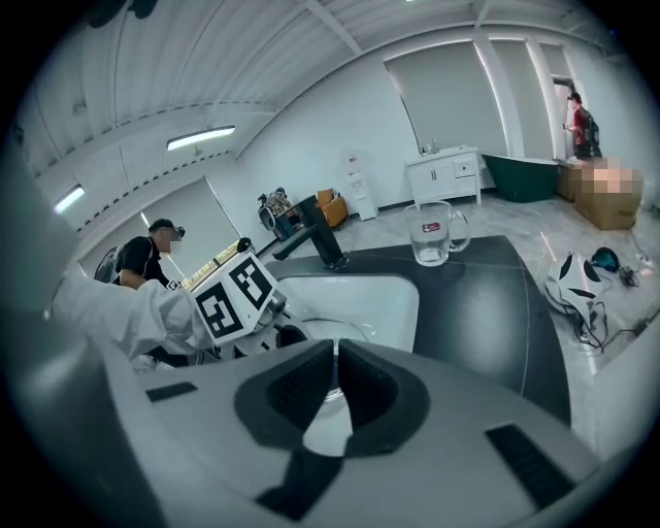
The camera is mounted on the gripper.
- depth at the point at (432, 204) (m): 0.24
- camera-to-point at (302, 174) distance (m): 3.03
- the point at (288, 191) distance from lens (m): 3.43
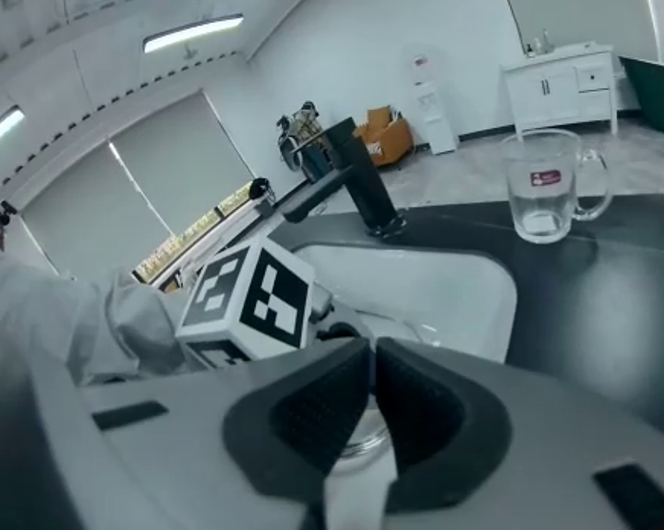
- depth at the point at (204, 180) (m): 3.54
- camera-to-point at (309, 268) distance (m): 0.19
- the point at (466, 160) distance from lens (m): 1.89
